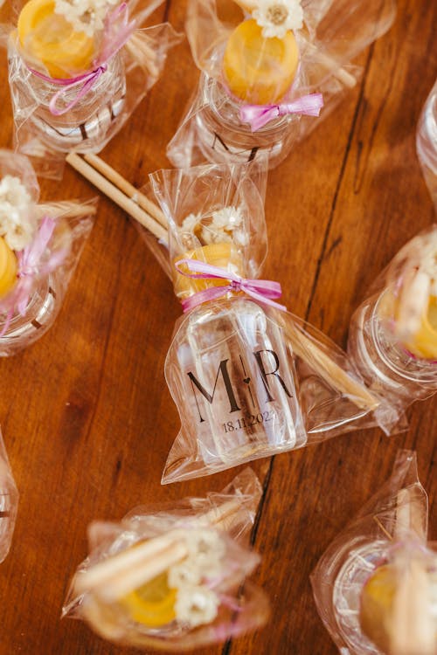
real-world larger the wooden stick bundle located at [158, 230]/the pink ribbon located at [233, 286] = wooden stick bundle
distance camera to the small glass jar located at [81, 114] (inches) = 15.3
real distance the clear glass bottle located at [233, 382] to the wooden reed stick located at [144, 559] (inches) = 3.2
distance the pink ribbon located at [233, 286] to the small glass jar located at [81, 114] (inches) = 3.6
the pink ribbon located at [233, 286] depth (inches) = 14.8
